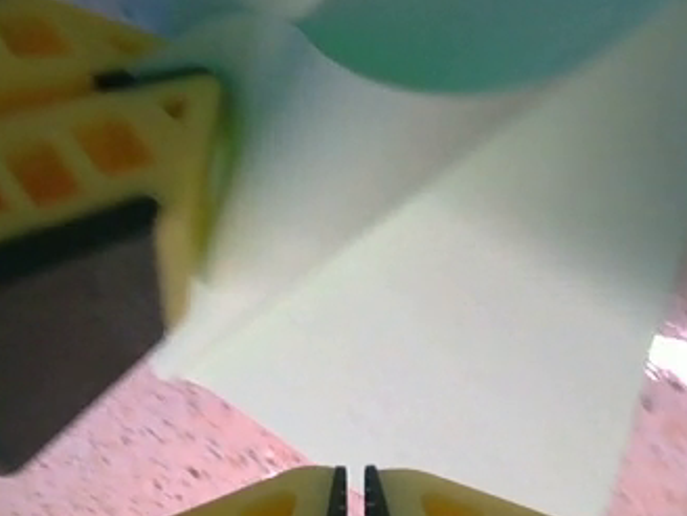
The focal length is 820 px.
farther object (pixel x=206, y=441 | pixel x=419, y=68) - Pixel x=206, y=441.
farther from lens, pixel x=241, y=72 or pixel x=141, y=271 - Pixel x=241, y=72.
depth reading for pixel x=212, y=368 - 7.2 inches.
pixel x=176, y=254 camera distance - 4.7 inches.
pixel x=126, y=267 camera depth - 4.3 inches.
